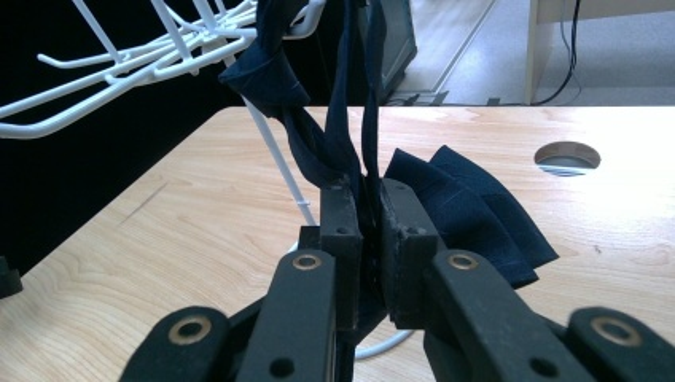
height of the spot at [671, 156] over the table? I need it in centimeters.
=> Roughly 0.0 cm.
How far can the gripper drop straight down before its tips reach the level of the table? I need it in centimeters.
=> Roughly 15.5 cm.
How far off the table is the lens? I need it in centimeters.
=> Roughly 23.3 cm.
